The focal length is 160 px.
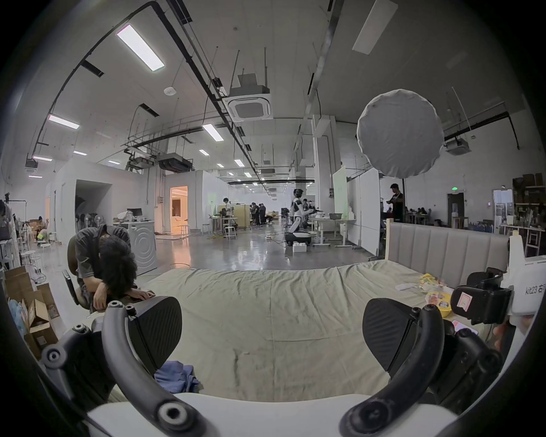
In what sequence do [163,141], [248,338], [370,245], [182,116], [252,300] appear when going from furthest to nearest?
[163,141] → [182,116] → [370,245] → [252,300] → [248,338]

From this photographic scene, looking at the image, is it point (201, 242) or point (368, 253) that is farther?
point (201, 242)

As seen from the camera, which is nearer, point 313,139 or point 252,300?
point 252,300

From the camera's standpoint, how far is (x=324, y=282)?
3.177 ft

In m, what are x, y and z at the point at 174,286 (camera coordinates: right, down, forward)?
(-0.653, 0.443, 0.888)

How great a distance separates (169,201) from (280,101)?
656.1 centimetres

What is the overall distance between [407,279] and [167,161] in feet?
25.786

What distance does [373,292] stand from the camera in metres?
0.748

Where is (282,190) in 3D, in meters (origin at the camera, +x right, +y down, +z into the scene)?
(0.458, -1.372, 7.705)

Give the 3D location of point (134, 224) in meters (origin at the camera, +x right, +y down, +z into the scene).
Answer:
(-2.097, 0.085, 1.865)

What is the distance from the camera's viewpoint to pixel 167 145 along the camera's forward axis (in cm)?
593.5

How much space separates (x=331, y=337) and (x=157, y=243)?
19.891ft

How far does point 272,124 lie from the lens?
6713 mm

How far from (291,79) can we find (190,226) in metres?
7.181

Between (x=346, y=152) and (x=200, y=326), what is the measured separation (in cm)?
754.3

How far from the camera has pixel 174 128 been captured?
565.3cm

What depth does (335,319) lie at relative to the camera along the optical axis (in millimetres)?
579

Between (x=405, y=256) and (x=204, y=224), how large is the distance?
23.365 feet

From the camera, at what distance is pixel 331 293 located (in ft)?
2.695

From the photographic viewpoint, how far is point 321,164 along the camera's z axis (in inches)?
240.65

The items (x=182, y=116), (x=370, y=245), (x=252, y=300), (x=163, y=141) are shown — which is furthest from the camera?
(x=163, y=141)

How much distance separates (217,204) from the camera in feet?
25.058

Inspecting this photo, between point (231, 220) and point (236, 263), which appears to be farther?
point (231, 220)
